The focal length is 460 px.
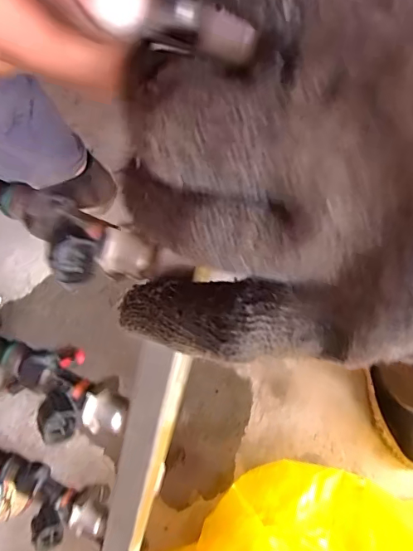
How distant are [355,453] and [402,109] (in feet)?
1.749

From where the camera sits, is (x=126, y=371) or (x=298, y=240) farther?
(x=126, y=371)

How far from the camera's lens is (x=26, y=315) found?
1.862 feet

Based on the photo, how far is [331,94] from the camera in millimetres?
87

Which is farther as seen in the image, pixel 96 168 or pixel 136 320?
pixel 96 168

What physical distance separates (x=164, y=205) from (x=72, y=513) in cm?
18.5

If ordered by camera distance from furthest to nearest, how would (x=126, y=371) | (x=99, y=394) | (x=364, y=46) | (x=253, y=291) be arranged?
(x=126, y=371) > (x=99, y=394) > (x=253, y=291) > (x=364, y=46)

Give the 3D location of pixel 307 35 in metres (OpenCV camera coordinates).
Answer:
(0.019, -0.045, 0.087)

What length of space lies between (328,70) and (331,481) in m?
0.445

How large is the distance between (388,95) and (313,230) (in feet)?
0.092

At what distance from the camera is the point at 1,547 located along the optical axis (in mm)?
468

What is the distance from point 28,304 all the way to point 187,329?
495mm

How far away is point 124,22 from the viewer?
10.2cm

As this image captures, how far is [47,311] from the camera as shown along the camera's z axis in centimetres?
57.1

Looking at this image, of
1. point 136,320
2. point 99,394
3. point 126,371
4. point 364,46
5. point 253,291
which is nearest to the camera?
point 364,46

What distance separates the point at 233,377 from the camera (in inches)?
21.92

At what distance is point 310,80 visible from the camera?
8.8cm

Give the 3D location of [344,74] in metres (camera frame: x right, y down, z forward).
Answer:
(0.025, -0.037, 0.085)

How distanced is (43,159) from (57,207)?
0.382 meters

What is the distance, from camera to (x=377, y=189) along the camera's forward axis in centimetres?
8.9

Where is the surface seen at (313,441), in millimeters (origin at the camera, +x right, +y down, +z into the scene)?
(126, 195, 536)

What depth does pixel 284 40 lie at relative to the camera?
3.55 inches
